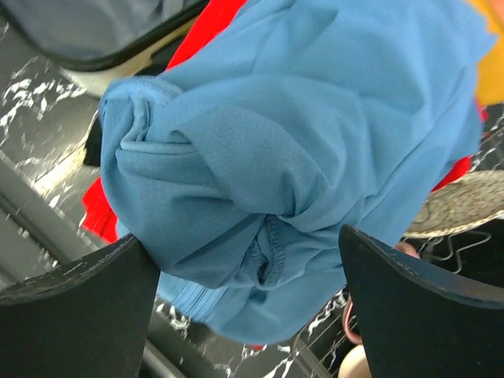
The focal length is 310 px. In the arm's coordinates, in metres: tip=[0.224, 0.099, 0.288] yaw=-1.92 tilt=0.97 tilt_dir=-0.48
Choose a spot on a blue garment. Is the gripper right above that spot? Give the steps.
Blue garment: at (223, 220)
Spot straight below the gripper: (251, 232)
Gap right in the picture ≈ -0.015 m
Gap up in the picture ≈ 0.006 m
Picture right, in the arm's axes = (cos(yaw), sin(yaw)) = (cos(-1.92), sin(-1.92)) = (-0.342, -0.940)
Picture up, in the arm's axes = (-sin(yaw), cos(yaw)) = (0.940, -0.342)
Move = gap right × picture right + gap up × picture up = -0.015 × (-0.342, -0.940) + 0.006 × (0.940, -0.342) = (0.011, 0.012) m
Target = tip + move = (0.224, 0.099) + (0.011, 0.012) = (0.235, 0.111) m
Length of the move = √(0.011² + 0.012²) = 0.016 m
Lined up (within 0.02 m)? 0.016 < 0.02, so yes
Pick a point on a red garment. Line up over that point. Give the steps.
Red garment: at (100, 220)
Spot straight below the gripper: (251, 232)
Gap right in the picture ≈ -0.103 m
Gap up in the picture ≈ 0.006 m
Picture right, in the arm's axes = (cos(yaw), sin(yaw)) = (cos(-1.92), sin(-1.92)) = (-0.342, -0.940)
Picture up, in the arm's axes = (-sin(yaw), cos(yaw)) = (0.940, -0.342)
Move = gap right × picture right + gap up × picture up = -0.103 × (-0.342, -0.940) + 0.006 × (0.940, -0.342) = (0.041, 0.095) m
Target = tip + move = (0.224, 0.099) + (0.041, 0.095) = (0.265, 0.194) m
Length of the move = √(0.041² + 0.095²) = 0.103 m
Lined up before the move (within 0.02 m)? 0.103 ≥ 0.02, so no
